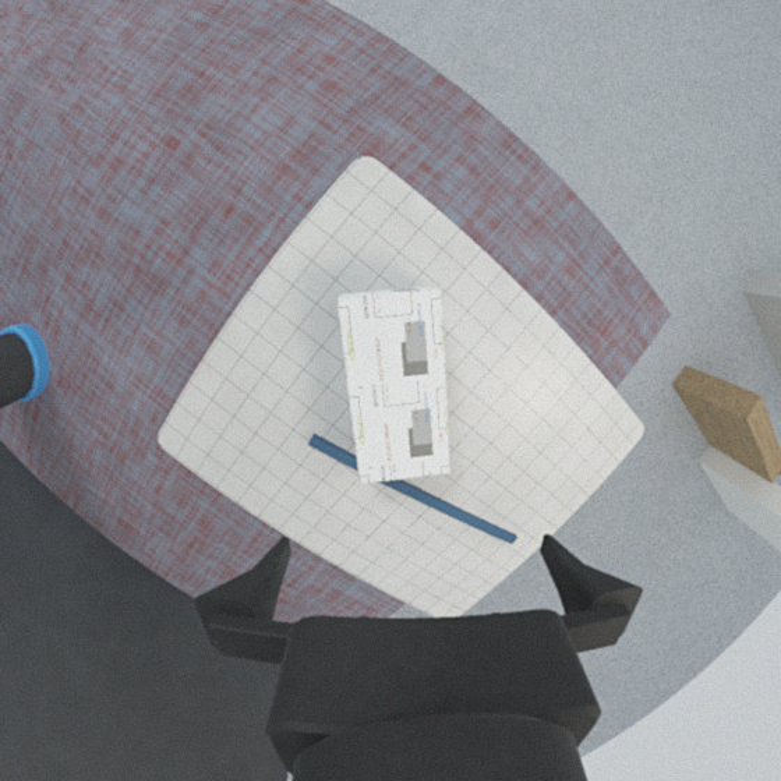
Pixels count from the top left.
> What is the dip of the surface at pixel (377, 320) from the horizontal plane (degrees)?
0
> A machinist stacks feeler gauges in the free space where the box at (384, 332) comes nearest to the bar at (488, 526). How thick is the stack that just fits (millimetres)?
5
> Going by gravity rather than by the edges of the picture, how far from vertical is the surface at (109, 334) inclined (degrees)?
90
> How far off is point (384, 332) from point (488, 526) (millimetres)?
260
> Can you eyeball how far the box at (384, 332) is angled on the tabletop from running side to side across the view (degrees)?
85
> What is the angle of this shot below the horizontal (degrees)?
73
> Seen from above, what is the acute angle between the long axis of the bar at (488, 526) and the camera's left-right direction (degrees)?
32
